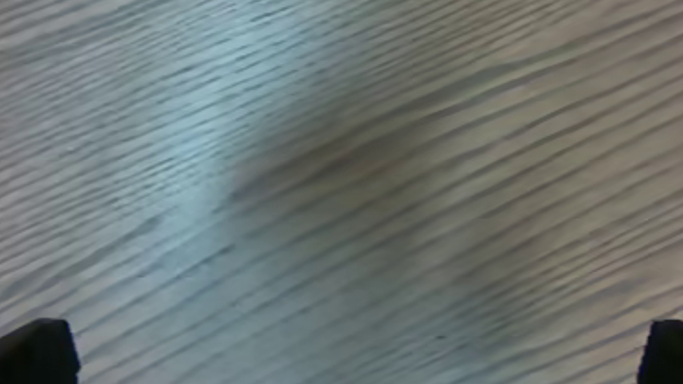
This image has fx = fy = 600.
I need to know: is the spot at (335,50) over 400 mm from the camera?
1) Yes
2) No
2) No

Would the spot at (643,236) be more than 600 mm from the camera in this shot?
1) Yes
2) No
2) No

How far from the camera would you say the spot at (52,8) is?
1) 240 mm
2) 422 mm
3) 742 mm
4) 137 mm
1) 240 mm

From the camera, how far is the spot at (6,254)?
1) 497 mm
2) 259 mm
2) 259 mm

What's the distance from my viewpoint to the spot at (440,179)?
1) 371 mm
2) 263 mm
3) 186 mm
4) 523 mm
2) 263 mm

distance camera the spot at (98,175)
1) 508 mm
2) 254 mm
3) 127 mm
2) 254 mm

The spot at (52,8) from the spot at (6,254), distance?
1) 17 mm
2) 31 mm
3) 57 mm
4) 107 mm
4) 107 mm

